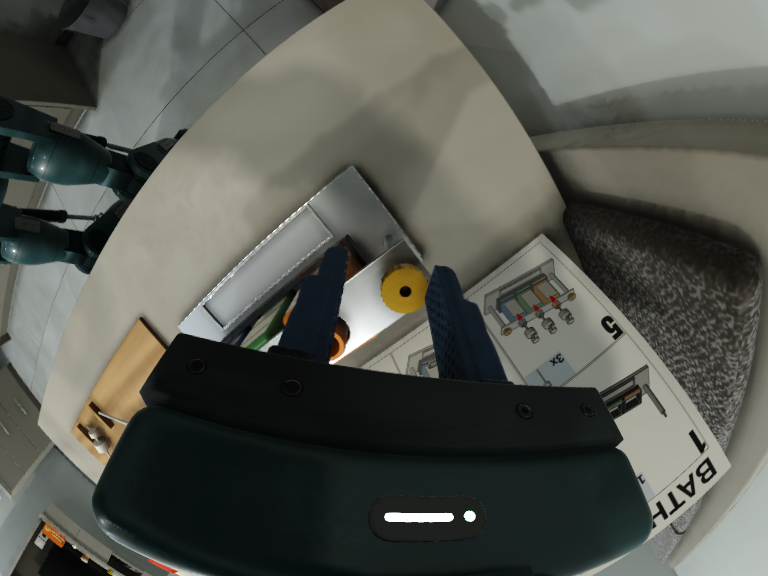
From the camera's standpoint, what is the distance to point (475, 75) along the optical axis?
25.4 centimetres

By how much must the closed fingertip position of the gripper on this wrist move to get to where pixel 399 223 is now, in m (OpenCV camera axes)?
(0.013, -0.056, 0.151)

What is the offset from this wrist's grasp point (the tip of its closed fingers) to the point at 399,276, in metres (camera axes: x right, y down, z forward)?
(0.006, 0.000, 0.018)

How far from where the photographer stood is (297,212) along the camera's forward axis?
281 millimetres

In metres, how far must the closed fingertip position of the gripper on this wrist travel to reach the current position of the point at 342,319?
0.064

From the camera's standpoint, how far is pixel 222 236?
29.9 centimetres

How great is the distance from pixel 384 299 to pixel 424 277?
0.025 metres

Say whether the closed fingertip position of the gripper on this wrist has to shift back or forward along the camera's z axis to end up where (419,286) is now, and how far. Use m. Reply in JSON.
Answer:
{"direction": "forward", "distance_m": 0.021}

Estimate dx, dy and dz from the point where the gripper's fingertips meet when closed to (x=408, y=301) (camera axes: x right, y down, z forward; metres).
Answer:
(0.012, 0.014, 0.023)

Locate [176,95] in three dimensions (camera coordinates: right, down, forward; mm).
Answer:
(-796, -739, 872)

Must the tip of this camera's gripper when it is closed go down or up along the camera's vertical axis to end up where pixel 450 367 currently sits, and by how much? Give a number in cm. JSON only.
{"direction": "down", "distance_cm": 3.4}

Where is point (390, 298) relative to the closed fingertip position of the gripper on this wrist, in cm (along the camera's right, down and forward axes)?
(0.1, 1.2, 2.2)

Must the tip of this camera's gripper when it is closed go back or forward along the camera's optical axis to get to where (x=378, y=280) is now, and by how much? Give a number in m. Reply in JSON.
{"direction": "forward", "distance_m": 0.038}

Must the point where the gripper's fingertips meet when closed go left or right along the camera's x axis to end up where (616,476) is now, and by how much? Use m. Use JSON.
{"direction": "right", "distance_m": 0.049}

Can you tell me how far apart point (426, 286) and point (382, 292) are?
2.4cm

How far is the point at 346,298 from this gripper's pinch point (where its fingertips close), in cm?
5.0

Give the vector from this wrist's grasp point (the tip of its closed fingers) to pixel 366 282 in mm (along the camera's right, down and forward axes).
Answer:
(-13, 3, 38)

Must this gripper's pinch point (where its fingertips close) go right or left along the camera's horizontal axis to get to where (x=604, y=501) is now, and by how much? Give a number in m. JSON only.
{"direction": "right", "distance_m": 0.042}

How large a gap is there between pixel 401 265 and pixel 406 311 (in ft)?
0.086

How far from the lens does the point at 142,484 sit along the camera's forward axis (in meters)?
0.032
